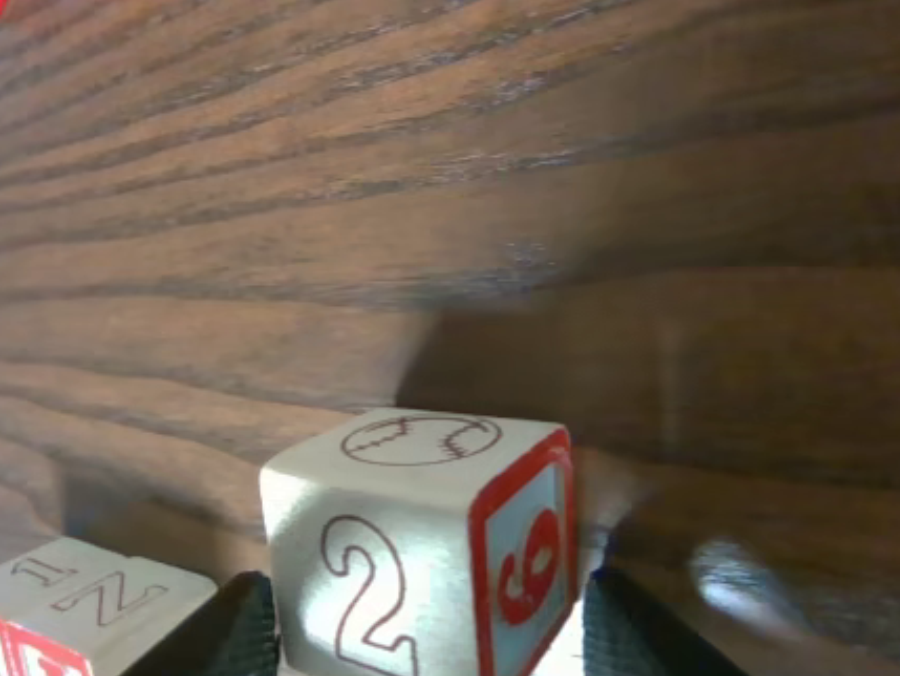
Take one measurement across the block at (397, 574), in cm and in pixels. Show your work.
Real size ≈ 4.1 cm
Edge pixels: (273, 574), (575, 574)
Apparent size = 575 − 273 = 302 px
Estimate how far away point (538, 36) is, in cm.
8.4
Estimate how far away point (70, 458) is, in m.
0.166
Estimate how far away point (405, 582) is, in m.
0.077
